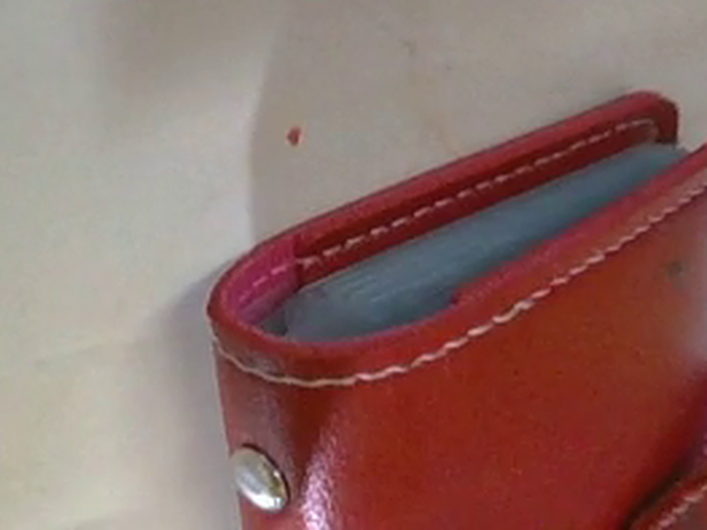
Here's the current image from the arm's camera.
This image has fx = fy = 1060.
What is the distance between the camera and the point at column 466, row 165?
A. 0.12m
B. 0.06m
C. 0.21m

A

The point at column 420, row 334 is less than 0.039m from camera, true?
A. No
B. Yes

A

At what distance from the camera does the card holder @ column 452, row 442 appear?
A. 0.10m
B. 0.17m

A

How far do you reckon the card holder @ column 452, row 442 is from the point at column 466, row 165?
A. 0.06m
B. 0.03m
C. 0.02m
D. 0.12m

B

